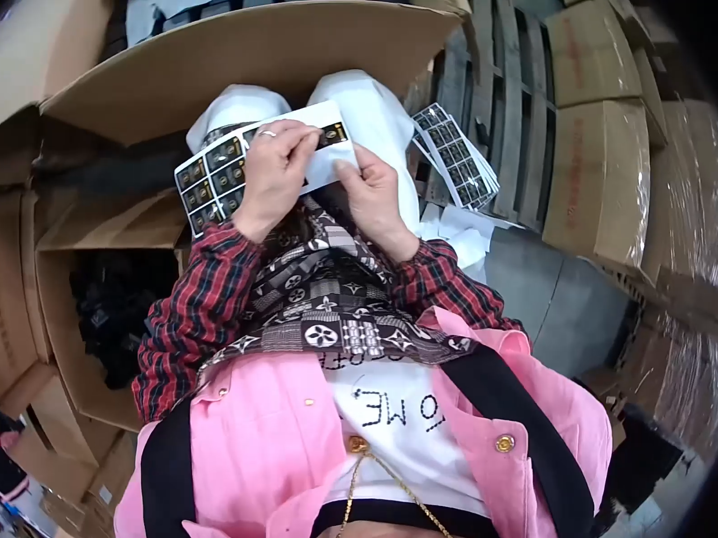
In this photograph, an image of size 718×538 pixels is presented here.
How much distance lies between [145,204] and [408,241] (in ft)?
2.015

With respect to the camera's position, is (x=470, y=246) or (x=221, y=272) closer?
(x=221, y=272)

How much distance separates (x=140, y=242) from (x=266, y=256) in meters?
0.381

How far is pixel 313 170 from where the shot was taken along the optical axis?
28.5cm

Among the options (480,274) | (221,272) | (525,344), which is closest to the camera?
(525,344)

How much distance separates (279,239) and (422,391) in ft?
0.845

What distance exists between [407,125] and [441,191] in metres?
0.373

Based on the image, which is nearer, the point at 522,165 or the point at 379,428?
the point at 379,428

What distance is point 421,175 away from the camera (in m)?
0.689

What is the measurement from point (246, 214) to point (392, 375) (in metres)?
0.189

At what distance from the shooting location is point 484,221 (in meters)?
0.851

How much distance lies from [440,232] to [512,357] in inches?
26.49

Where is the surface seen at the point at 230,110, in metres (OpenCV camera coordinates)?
(-0.148, -0.196, 0.270)

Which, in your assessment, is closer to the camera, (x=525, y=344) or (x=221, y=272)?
(x=525, y=344)

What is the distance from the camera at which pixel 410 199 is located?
0.377 m

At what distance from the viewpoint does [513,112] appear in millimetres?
689

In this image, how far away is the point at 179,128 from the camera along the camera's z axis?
36.4 centimetres

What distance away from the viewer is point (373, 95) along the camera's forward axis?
0.300m

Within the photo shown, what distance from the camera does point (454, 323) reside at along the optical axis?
9.10 inches

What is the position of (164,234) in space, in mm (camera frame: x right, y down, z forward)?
(-421, -83, 495)

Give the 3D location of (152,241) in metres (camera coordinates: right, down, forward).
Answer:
(-0.442, -0.068, 0.479)

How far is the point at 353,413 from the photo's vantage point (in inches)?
6.09

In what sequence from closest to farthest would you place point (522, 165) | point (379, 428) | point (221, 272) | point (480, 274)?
point (379, 428)
point (221, 272)
point (522, 165)
point (480, 274)
